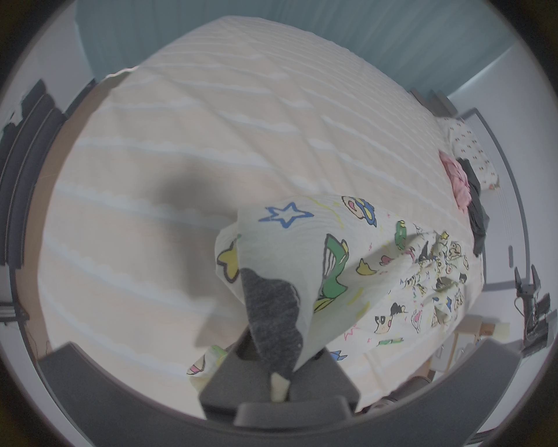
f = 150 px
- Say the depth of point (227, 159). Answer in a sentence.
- Judging by eye, point (227, 159) is 152mm from the camera.
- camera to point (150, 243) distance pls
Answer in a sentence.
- Along the camera's viewing axis, point (150, 243) is 115mm out.
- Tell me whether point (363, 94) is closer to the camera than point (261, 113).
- No.
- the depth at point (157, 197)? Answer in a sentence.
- In camera coordinates, point (157, 197) has a depth of 125mm.
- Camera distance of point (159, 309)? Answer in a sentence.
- The z-distance from the camera to point (159, 309) is 104mm.
